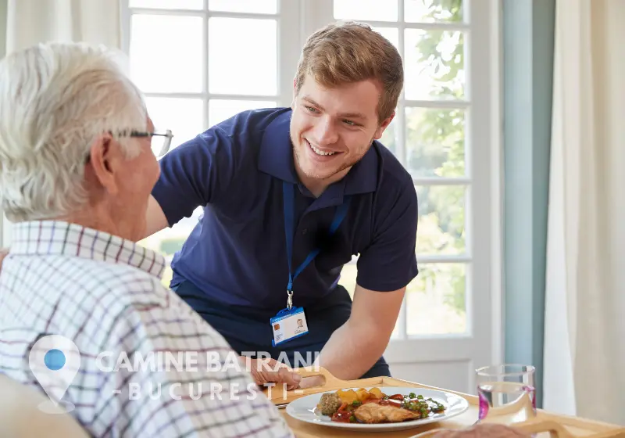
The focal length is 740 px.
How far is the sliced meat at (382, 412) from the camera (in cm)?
125.3
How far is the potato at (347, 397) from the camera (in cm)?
139.5
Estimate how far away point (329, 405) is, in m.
1.330
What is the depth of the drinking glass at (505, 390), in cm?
104.1
